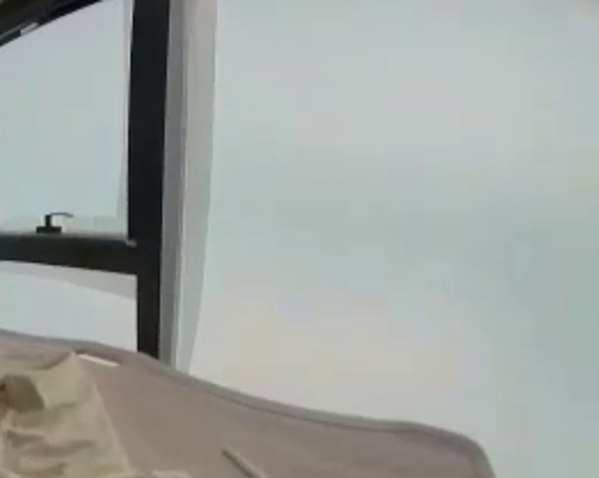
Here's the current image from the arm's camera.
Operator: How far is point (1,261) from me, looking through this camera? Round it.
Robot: 40 inches
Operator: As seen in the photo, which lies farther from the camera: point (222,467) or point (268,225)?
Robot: point (268,225)
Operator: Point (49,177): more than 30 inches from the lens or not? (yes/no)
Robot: yes
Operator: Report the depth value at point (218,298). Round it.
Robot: 36 inches
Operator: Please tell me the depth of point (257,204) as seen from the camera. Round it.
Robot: 35 inches
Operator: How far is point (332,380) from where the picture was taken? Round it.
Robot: 35 inches
